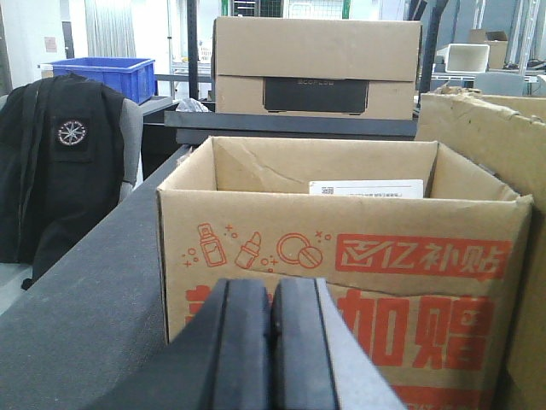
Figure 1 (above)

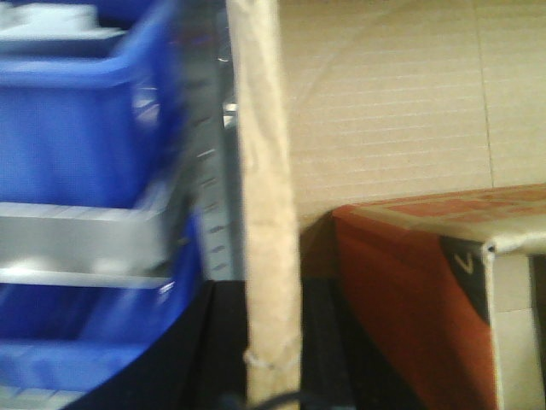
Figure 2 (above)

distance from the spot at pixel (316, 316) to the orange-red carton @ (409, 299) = 3 inches
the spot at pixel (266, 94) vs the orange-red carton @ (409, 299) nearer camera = The spot at pixel (266, 94)
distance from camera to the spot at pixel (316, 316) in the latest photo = 4 inches
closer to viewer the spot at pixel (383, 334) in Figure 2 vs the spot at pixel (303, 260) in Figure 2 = The spot at pixel (383, 334) in Figure 2
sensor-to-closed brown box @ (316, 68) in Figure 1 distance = 35 inches
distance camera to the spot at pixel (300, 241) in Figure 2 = 11 inches
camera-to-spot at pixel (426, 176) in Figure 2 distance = 10 inches
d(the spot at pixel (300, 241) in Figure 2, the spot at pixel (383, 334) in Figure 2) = 3 inches
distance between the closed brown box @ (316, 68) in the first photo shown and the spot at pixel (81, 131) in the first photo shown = 27 inches
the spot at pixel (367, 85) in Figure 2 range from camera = 10 inches
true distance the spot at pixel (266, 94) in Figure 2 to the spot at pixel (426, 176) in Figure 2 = 8 inches
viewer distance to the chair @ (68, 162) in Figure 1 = 47 inches
